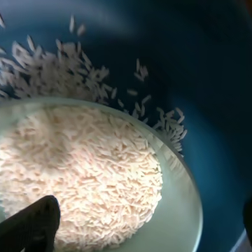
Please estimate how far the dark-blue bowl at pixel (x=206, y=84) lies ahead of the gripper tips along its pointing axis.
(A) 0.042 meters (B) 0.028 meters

A

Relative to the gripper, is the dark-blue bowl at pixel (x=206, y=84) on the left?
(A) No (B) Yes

A

